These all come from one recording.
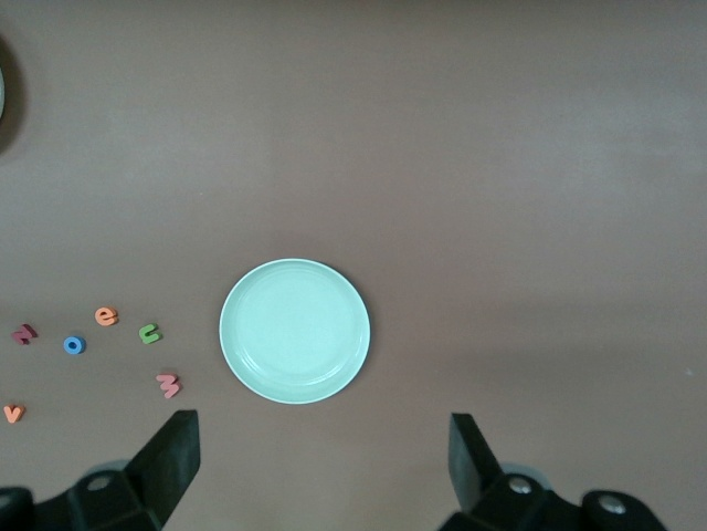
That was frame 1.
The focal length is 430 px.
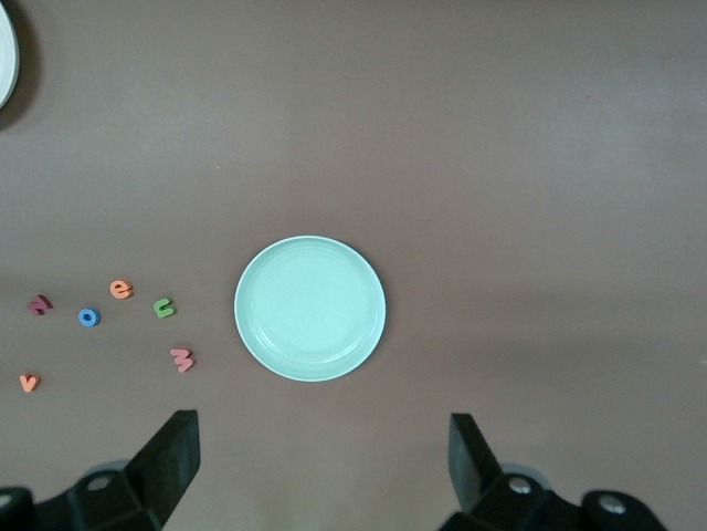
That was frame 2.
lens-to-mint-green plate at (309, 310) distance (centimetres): 58.3
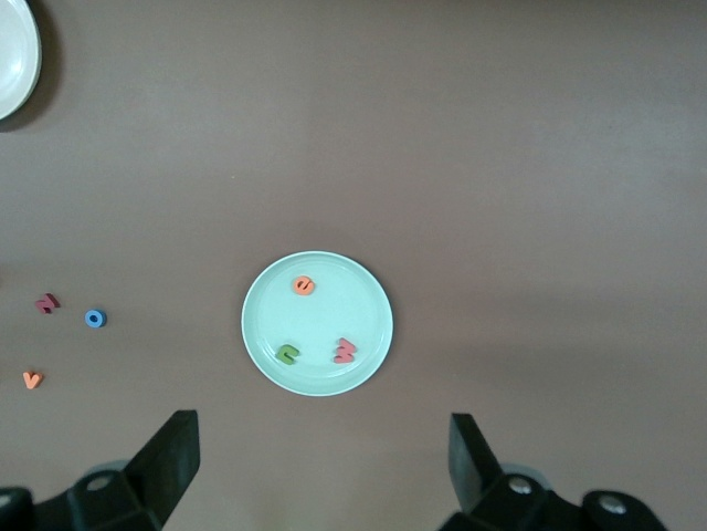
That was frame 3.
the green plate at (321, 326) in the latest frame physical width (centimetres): 19.9
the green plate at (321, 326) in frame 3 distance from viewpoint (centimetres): 58.1
